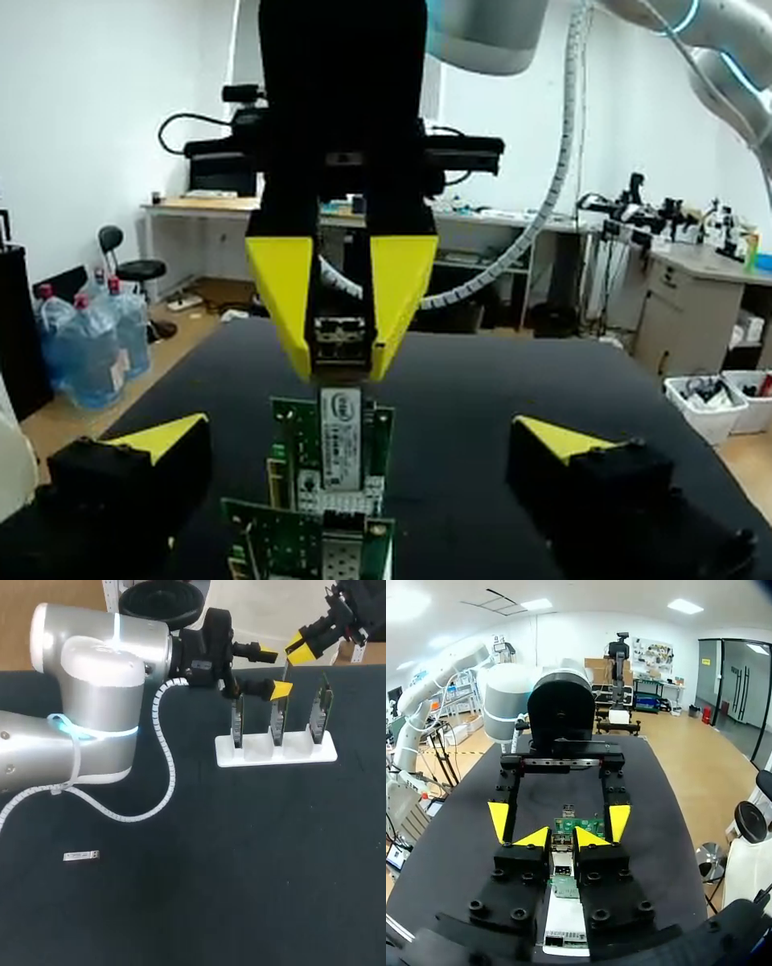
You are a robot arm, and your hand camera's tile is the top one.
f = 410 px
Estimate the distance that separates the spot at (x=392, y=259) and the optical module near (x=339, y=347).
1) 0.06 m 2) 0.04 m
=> 2
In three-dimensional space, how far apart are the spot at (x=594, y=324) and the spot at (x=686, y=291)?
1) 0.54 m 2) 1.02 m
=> 2
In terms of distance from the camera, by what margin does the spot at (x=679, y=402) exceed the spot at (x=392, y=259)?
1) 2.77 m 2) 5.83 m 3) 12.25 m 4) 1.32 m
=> 4
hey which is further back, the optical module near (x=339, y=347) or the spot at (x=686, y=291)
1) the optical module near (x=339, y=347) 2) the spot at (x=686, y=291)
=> 2
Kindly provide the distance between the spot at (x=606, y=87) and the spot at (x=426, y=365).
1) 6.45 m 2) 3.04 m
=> 2
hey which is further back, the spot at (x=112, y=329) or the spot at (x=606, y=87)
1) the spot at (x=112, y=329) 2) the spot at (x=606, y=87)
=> 2
